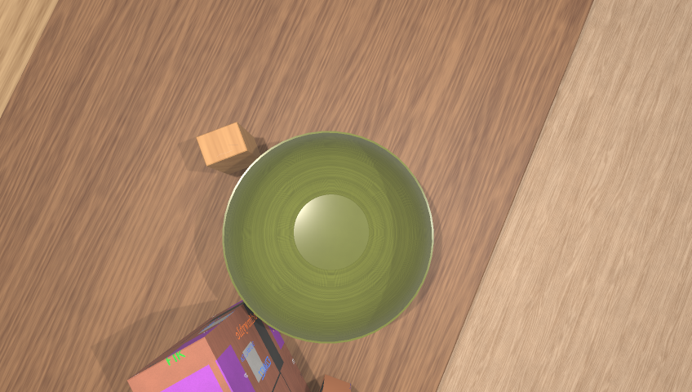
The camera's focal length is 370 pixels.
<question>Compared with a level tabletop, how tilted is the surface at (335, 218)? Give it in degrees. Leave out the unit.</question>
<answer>0</answer>
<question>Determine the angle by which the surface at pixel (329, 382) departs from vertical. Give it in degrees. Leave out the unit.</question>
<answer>0</answer>
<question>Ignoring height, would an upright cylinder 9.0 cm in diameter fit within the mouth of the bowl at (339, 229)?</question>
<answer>Yes</answer>
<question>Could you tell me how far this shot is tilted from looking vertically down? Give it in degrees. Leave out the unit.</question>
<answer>3</answer>
